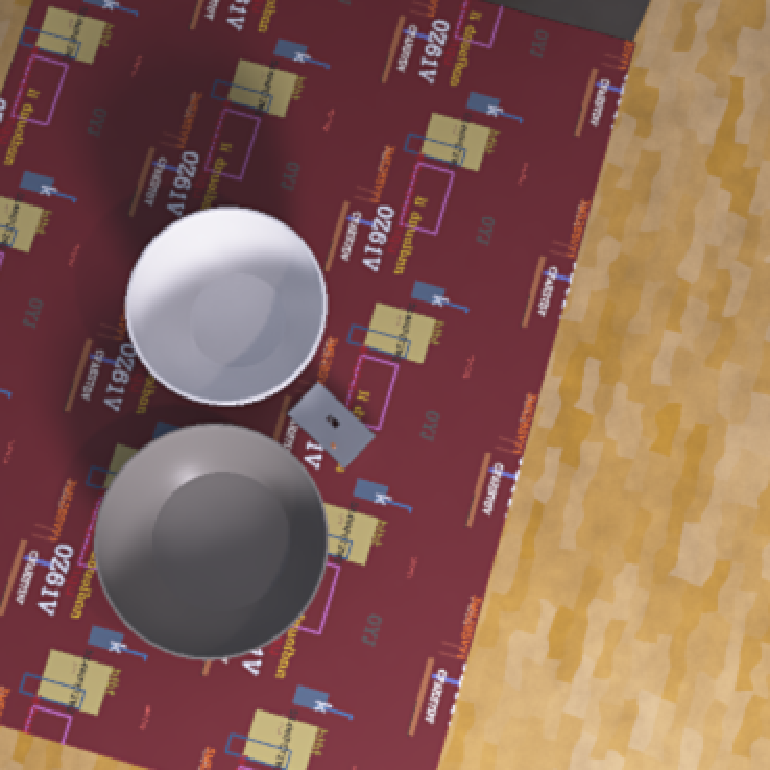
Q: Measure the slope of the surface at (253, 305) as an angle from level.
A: About 0°.
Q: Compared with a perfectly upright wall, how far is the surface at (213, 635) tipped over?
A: About 38°.
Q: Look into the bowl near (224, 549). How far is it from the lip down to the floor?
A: About 54 mm.
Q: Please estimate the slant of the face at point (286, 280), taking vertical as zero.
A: About 40°.
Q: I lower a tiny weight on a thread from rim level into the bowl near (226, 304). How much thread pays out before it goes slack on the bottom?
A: About 72 mm.
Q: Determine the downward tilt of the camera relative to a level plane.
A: About 83°.
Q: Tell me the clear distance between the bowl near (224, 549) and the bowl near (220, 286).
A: About 16 mm.
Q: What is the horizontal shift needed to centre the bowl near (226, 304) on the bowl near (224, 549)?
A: About 191 mm.
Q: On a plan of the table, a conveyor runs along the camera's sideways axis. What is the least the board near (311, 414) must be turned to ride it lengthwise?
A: About 44°.
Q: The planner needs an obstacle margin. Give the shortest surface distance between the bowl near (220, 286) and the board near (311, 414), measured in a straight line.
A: About 30 mm.
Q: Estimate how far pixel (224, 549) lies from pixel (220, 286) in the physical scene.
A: About 228 mm.
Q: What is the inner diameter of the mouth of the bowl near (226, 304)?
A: About 159 mm.
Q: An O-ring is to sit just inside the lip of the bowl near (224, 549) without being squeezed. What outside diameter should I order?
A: About 186 mm.
